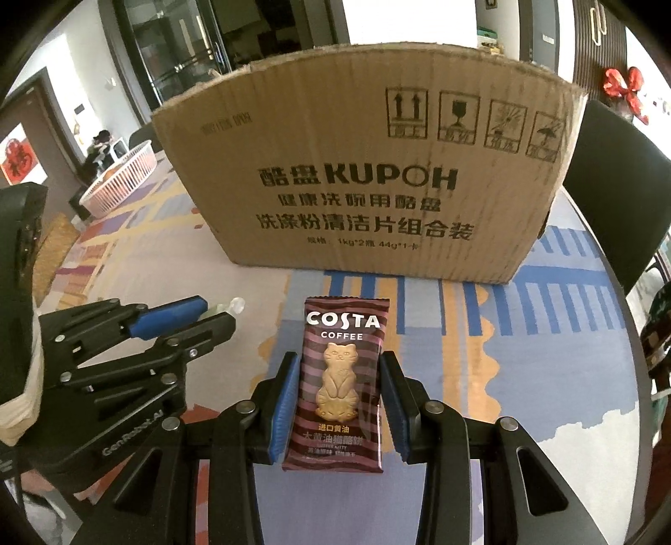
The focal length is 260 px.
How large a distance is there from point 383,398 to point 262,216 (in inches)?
5.04

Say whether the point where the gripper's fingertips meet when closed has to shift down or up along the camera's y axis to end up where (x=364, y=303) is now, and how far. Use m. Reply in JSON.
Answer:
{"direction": "up", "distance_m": 0.029}

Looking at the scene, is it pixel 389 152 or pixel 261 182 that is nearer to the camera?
pixel 389 152

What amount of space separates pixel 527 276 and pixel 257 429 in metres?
0.211

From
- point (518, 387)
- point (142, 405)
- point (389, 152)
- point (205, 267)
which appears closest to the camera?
point (142, 405)

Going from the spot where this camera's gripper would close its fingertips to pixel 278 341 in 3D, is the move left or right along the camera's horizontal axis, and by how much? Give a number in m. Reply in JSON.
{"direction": "left", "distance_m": 0.044}

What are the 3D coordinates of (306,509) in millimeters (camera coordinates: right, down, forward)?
(-19, 128, 108)

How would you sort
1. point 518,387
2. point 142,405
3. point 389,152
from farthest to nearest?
point 518,387 > point 389,152 > point 142,405

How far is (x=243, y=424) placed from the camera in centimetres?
6.5

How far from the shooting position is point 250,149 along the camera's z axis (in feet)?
0.375

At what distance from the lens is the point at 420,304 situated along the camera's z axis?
0.569ft

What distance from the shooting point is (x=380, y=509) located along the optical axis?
0.341ft

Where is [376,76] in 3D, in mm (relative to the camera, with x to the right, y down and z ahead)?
(14, -82, 74)

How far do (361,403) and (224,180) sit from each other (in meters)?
0.142

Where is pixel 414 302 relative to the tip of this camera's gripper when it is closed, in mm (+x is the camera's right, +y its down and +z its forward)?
(51, -27, 46)

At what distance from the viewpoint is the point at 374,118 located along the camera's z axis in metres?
0.090

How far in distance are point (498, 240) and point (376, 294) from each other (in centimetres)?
9.2

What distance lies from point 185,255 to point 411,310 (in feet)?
0.776

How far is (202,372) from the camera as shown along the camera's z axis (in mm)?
168

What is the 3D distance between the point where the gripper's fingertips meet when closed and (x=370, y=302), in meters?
0.033

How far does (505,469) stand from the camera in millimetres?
45

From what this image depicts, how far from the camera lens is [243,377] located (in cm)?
16.2

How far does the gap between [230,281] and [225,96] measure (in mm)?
157

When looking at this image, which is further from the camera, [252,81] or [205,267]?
[205,267]

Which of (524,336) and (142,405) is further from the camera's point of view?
(524,336)

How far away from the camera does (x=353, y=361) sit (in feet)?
0.368

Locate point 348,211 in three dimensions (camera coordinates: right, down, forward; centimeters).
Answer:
(0.5, -4.4, 14.1)
